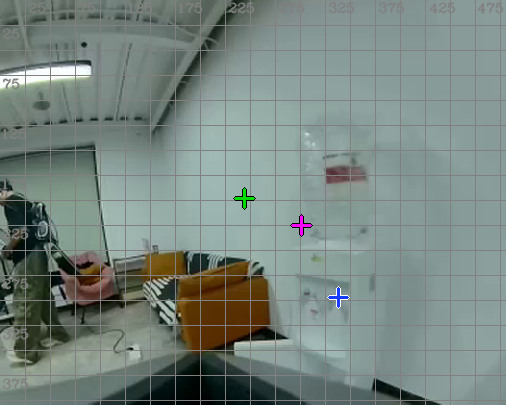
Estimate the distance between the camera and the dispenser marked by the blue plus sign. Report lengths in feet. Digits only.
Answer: 2.3
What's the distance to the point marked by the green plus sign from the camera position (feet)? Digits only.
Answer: 5.6
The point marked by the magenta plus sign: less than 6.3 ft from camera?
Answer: Yes.
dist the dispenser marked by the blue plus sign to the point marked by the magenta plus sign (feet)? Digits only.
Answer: 2.0
